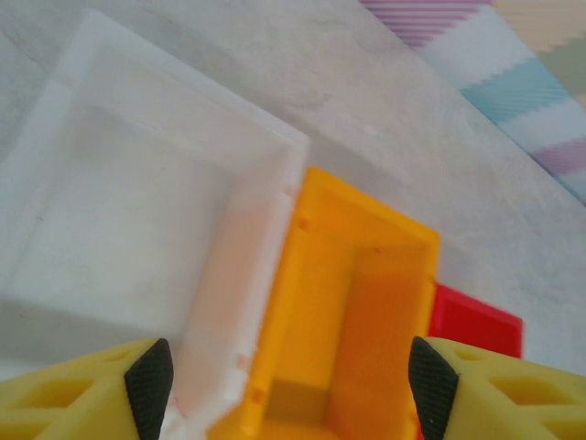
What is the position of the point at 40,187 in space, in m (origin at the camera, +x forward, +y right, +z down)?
(0.198, -0.138, -0.019)

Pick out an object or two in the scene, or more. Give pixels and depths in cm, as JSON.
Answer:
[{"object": "white bin", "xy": [137, 211], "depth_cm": 22.3}, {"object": "orange bin", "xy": [357, 312], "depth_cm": 28.7}]

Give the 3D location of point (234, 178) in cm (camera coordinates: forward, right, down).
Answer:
(25.6, -3.8, -3.0)

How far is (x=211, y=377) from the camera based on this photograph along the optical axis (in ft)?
0.56

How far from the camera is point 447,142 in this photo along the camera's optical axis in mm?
407

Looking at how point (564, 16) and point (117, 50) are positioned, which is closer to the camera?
point (117, 50)

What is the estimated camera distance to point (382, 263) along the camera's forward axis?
282mm

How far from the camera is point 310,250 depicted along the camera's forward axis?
0.28 m

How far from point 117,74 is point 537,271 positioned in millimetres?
542

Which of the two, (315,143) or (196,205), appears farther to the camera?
(315,143)

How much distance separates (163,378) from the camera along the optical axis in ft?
0.29

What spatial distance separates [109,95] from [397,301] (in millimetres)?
225

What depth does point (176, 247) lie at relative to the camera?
232 mm

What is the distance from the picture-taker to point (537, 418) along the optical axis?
0.06m

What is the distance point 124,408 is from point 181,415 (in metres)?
0.12

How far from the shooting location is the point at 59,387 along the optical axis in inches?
2.69

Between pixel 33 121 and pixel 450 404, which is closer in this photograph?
pixel 450 404

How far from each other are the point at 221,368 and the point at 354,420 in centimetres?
13.7
